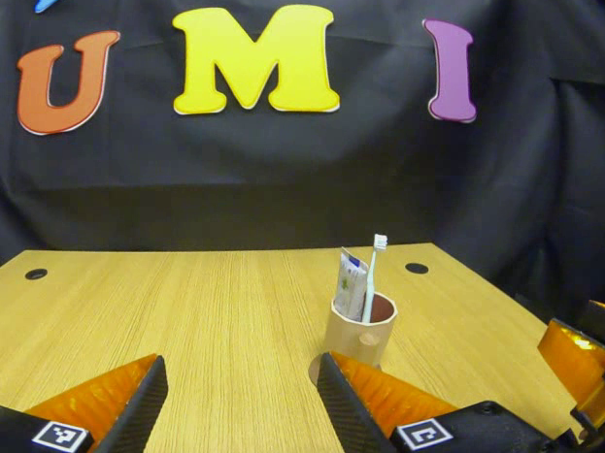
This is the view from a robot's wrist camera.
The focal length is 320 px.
the desktop seen at (210,307) camera depth: 17.1 inches.
closer one (the surface at (8,304), the surface at (190,244)): The surface at (8,304).
the surface at (38,328) camera range: 12.2 inches.
depth at the surface at (82,265): 20.0 inches.
